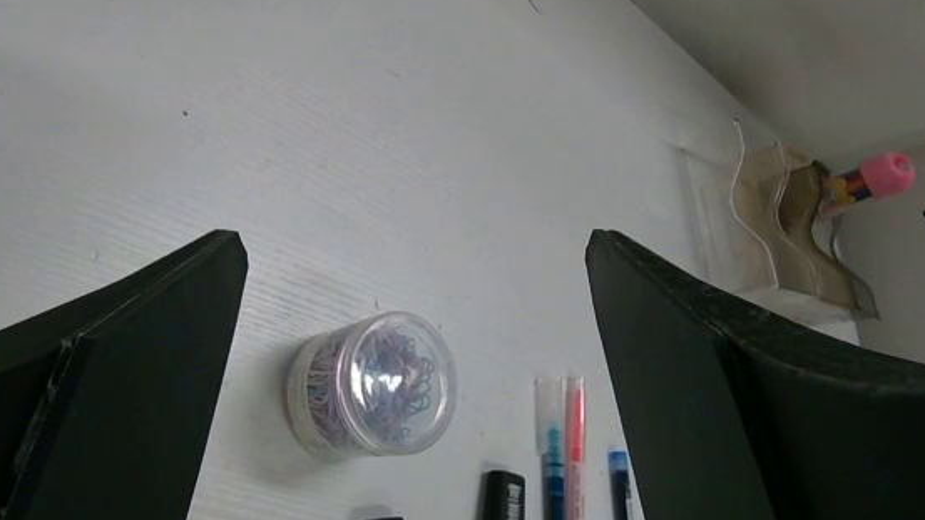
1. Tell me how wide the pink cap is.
5.3 cm
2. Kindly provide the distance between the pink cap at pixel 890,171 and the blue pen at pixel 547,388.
48.5 cm
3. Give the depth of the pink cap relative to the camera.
65.6 cm
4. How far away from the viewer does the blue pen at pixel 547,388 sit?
40.1 cm
